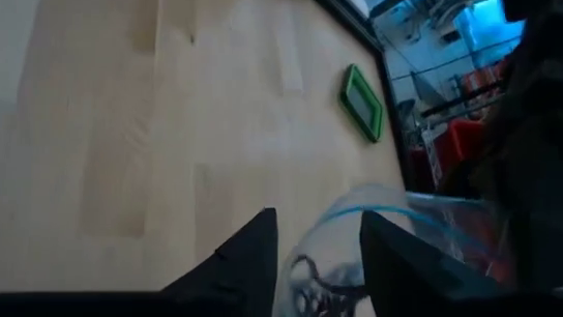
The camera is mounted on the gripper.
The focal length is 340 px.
farther from camera: the point at (145, 36) or the point at (339, 57)?
Given the point at (145, 36) and the point at (339, 57), the farther one from the lens is the point at (339, 57).
farther from camera: the point at (150, 112) or the point at (52, 205)?
Given the point at (150, 112) and the point at (52, 205), the farther one from the lens is the point at (150, 112).
farther from camera: the point at (345, 78) or the point at (126, 37)?
Given the point at (345, 78) and the point at (126, 37), the farther one from the lens is the point at (345, 78).
